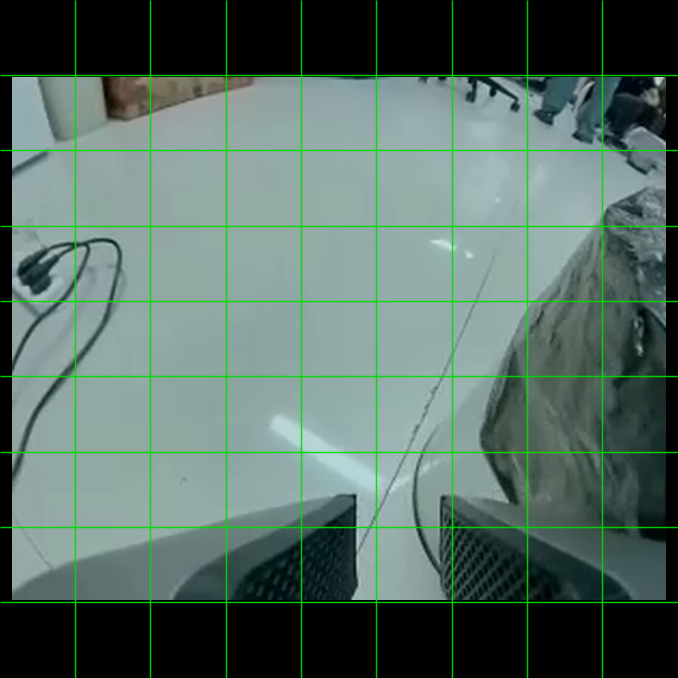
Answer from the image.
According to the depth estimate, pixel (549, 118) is 1.65 m from the camera.
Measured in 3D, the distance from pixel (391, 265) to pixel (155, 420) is 0.42 m.
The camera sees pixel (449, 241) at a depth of 0.61 m.
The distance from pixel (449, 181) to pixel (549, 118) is 1.74 m.
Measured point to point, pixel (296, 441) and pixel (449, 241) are 0.48 m apart.
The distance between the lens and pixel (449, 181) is 0.79 m.
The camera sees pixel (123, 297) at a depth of 0.45 m.
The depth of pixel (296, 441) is 0.35 m.
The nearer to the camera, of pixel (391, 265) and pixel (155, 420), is pixel (155, 420).
